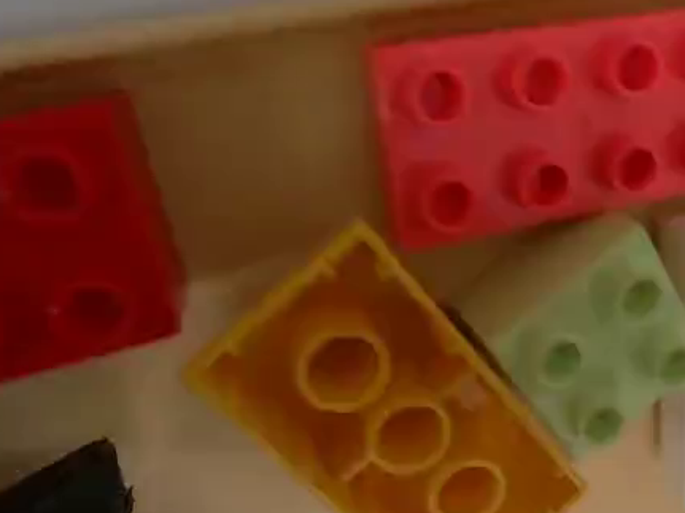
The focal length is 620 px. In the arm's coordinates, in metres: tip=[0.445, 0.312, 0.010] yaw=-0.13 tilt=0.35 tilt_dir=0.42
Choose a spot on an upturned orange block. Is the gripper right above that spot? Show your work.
Upturned orange block: pixel (396, 408)
Where the gripper would land: (422, 464)
Gap right in the image ≈ -0.004 m
Gap up in the image ≈ 0.010 m
Image right, in the arm's axes = (cos(yaw), sin(yaw)) = (cos(-0.13), sin(-0.13)) = (0.992, -0.130)
Image up, in the arm's axes = (-sin(yaw), cos(yaw)) = (0.130, 0.992)
Move = gap right × image right + gap up × image up = -0.004 × (0.992, -0.130) + 0.010 × (0.130, 0.992) = (-0.003, 0.010) m
New position = tip + move = (0.445, 0.312) + (-0.003, 0.010) = (0.442, 0.322) m
Distance to move = √((-0.003)² + 0.010²) = 0.010 m
Lined up (within 0.02 m)? 0.010 < 0.02, so yes
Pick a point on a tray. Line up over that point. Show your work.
Tray: pixel (269, 99)
Where the gripper would land: (422, 464)
Gap right in the image ≈ -0.018 m
Gap up in the image ≈ 0.055 m
Image right, in the arm's axes = (cos(yaw), sin(yaw)) = (cos(-0.13), sin(-0.13)) = (0.992, -0.130)
Image up, in the arm's axes = (-sin(yaw), cos(yaw)) = (0.130, 0.992)
Move = gap right × image right + gap up × image up = -0.018 × (0.992, -0.130) + 0.055 × (0.130, 0.992) = (-0.011, 0.057) m
New position = tip + move = (0.445, 0.312) + (-0.011, 0.057) = (0.434, 0.369) m
Distance to move = √((-0.011)² + 0.057²) = 0.058 m
Lined up to begin with (within 0.02 m)? 0.058 ≥ 0.02, so no
